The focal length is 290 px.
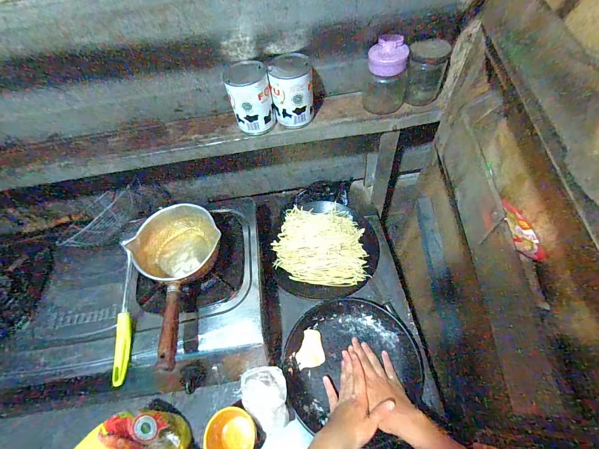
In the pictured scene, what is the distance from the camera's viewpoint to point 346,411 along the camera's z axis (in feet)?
1.59

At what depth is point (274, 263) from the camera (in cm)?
69.6

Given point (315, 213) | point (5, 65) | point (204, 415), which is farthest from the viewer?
point (315, 213)

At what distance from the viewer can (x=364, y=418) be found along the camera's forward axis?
0.47 m

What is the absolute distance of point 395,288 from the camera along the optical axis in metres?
0.66

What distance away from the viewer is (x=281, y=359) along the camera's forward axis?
1.896 ft

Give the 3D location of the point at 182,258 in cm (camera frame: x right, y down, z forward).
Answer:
(-22.9, 6.7, 57.4)

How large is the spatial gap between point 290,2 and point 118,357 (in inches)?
25.09

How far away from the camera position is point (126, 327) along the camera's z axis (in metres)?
0.52

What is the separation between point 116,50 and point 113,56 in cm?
1.3

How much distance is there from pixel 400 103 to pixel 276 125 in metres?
0.24

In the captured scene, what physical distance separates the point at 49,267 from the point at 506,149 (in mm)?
880

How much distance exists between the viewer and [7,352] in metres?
0.58

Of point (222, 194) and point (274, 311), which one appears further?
point (222, 194)

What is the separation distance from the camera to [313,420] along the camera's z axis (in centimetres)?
52.7

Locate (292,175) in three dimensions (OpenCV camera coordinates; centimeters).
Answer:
(-1.8, -13.0, 78.3)

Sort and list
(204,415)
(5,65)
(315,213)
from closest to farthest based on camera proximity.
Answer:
1. (5,65)
2. (204,415)
3. (315,213)

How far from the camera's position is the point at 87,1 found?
422 mm

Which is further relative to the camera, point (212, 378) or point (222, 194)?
point (222, 194)

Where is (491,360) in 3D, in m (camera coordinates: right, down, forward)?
(0.314, 0.223, 0.481)

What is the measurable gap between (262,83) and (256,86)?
0.042 ft

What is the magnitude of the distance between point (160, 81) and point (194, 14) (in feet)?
0.46

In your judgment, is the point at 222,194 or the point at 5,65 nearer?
the point at 5,65
